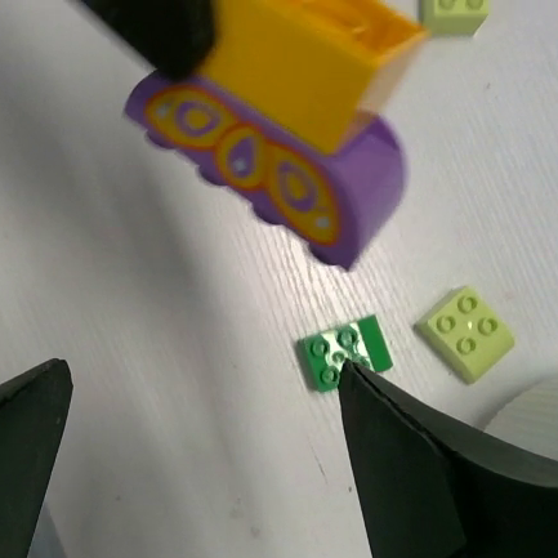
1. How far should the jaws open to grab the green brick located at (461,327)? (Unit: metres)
0.046
